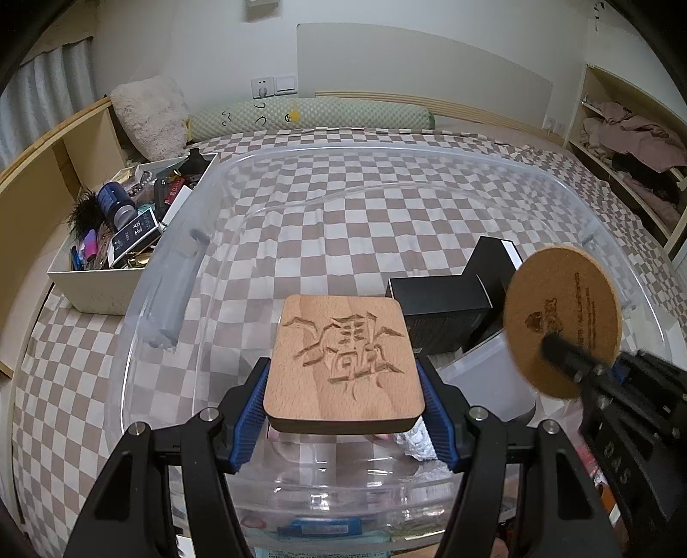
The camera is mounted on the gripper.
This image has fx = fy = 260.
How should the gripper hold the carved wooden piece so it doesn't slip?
Firmly, by its opposite sides.
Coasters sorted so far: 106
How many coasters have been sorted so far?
106 coasters
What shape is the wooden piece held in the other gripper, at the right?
It is round, like a flat disc.
what is distance of the green bolster at (309, 114) to the camera
71.8 cm.
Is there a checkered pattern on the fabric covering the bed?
Yes, it is checkered.
